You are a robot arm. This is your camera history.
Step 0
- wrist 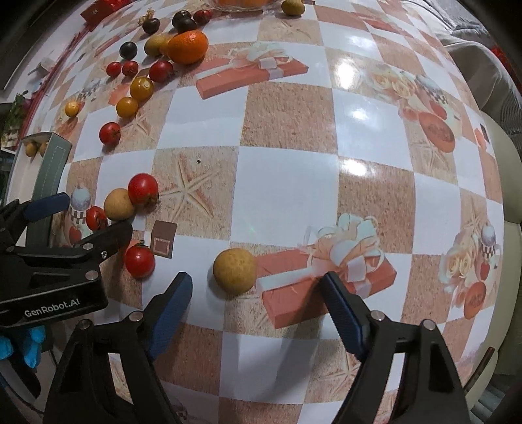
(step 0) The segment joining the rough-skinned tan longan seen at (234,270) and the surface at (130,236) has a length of 8.9 cm.
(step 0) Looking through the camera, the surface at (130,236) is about 13.1 cm away.
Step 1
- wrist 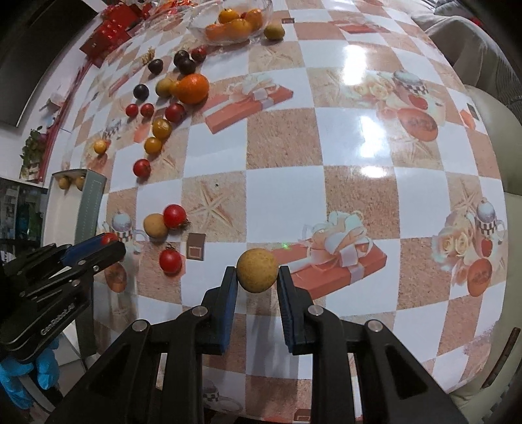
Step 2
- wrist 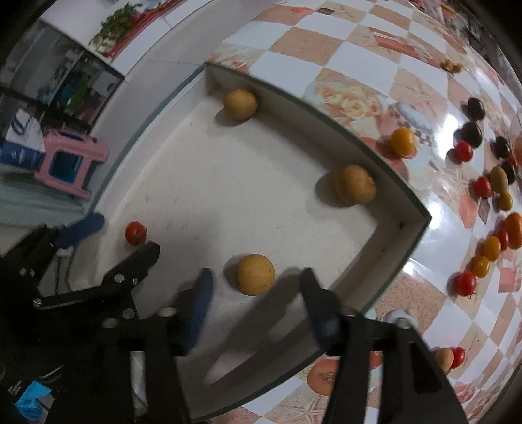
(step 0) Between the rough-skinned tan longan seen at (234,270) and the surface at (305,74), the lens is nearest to the rough-skinned tan longan seen at (234,270).
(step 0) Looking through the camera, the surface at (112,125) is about 12.6 cm away.
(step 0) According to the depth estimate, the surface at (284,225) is 12.4 cm from the camera.
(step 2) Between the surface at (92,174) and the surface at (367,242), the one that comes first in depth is the surface at (367,242).
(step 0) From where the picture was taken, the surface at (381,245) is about 11.7 cm away.
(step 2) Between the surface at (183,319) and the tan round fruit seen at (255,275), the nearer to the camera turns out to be the surface at (183,319).
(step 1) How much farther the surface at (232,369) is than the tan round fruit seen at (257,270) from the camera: 4.5 cm.
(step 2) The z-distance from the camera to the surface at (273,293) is 13.4 cm.
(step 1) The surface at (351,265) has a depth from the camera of 14.6 cm.
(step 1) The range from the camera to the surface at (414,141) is 13.8 cm.
